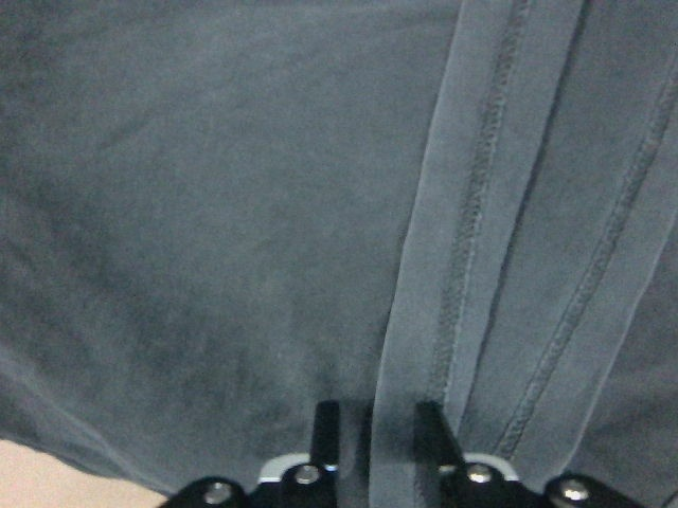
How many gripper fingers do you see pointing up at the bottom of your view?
Two fingers
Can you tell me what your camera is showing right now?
I see a dark grey piece of cloth with stitched seams, lying on a pale surface, with my black gripper at the bottom of the view.
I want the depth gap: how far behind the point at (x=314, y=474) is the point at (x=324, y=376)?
It's 6.0 centimetres deeper.
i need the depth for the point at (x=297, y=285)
The point at (x=297, y=285) sits about 17.1 centimetres away.
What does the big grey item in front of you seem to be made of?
Soft woven or knit fabric
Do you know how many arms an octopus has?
Eight arms
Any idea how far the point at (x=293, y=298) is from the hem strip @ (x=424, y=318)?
They're about 4.5 centimetres apart.
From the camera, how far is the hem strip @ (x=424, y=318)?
Depth: 16.5 centimetres.
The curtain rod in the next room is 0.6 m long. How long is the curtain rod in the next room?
The curtain rod is 0.6 m long.
